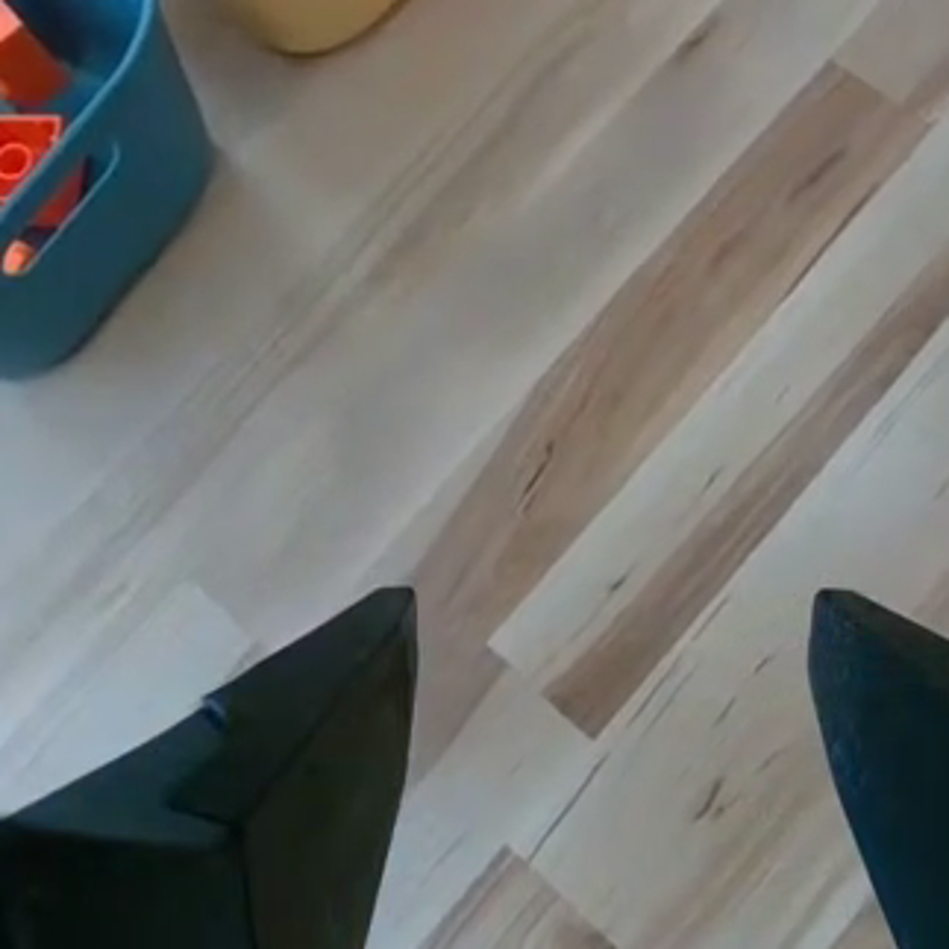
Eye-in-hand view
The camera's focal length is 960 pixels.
> answer left or right: which way must the red block at (10,139) move to be horizontally centred in the image? Answer in JSON.
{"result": "right"}
> Picture the gripper moving 500 mm forward the way it points: would its fingertips end up past the red block at (10,139)? Answer in JSON.
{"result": true}
